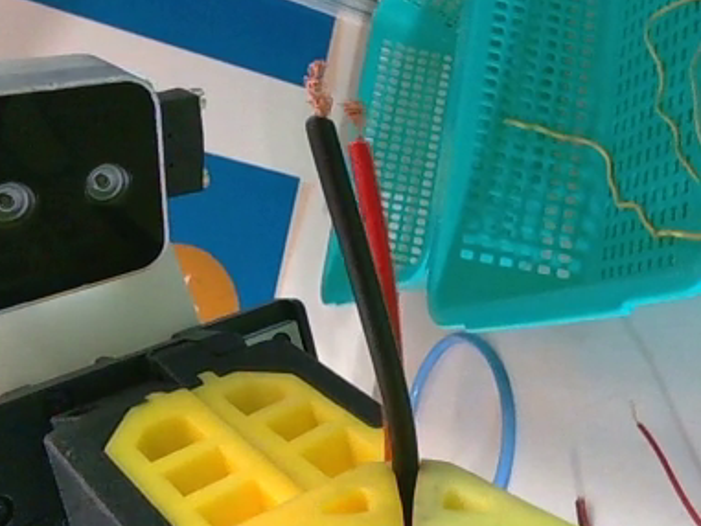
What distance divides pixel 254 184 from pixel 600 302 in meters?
0.59

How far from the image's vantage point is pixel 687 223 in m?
0.40

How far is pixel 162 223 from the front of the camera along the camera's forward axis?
0.16 metres

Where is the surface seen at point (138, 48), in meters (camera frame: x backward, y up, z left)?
(-0.806, 0.236, 0.232)

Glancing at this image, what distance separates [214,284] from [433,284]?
15.65 inches

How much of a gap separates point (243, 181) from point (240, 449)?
728 millimetres

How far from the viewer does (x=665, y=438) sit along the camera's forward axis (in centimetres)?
38.8

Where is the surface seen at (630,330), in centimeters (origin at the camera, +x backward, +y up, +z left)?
(-43.5, -4.1, -17.2)

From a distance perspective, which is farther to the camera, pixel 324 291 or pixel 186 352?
pixel 324 291

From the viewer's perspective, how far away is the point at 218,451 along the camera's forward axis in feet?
0.41

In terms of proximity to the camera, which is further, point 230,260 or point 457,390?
point 230,260

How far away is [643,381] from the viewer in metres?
0.41

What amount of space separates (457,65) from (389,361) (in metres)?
0.47

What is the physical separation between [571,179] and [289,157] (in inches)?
16.70

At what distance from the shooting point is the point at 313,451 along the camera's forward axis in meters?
0.12

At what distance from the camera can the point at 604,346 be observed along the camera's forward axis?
455 mm

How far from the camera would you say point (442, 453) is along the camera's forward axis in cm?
63.1

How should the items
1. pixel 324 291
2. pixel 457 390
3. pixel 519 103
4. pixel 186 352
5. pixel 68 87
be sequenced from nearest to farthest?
pixel 68 87 < pixel 186 352 < pixel 519 103 < pixel 457 390 < pixel 324 291

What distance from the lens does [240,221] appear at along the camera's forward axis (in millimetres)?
827

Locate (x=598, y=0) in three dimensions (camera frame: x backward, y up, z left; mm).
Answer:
(-527, 198, -187)

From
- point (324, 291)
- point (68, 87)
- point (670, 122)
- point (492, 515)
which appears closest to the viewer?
point (492, 515)

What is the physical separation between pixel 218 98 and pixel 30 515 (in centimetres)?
73.2

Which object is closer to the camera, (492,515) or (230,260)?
(492,515)
